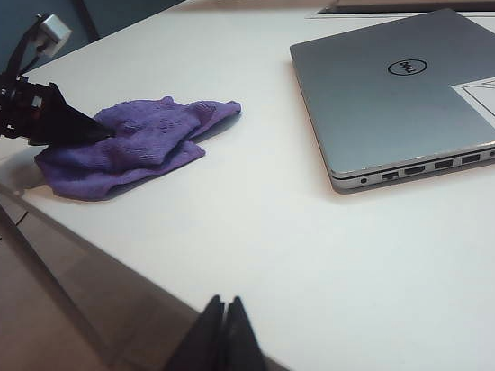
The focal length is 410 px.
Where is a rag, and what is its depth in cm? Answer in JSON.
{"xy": [145, 149], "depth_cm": 41.5}
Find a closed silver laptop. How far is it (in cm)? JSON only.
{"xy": [414, 87], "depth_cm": 40.6}
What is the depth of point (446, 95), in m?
0.382
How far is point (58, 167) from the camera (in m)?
0.431
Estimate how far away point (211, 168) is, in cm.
40.3
